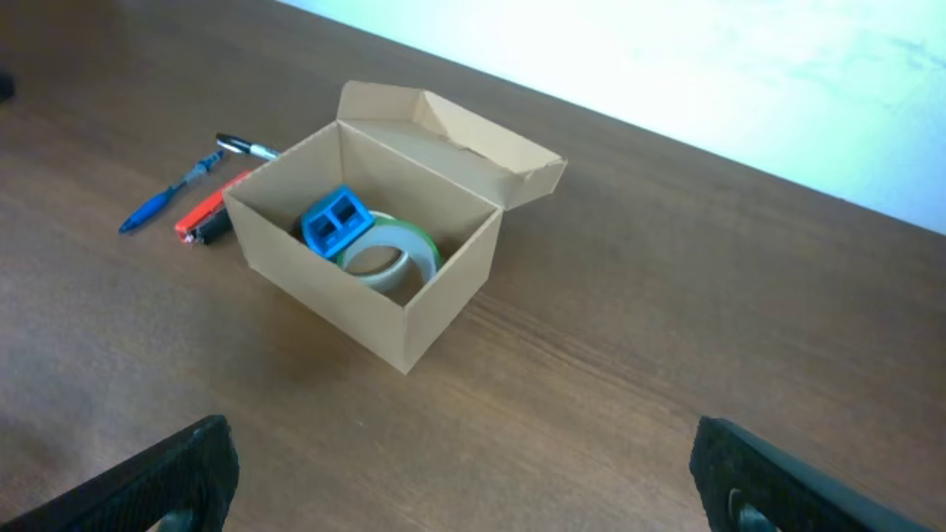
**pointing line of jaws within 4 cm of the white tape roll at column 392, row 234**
no

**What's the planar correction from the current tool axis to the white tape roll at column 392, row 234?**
Go 6.9 cm to the left and 7.9 cm down.

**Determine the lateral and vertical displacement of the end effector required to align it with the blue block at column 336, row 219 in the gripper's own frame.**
The in-plane displacement from the gripper axis to the blue block at column 336, row 219 amounts to 11.2 cm to the left and 6.1 cm down.

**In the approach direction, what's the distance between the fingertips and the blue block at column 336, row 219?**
Still 30.6 cm.

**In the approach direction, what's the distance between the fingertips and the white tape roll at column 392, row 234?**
Something like 32.1 cm.

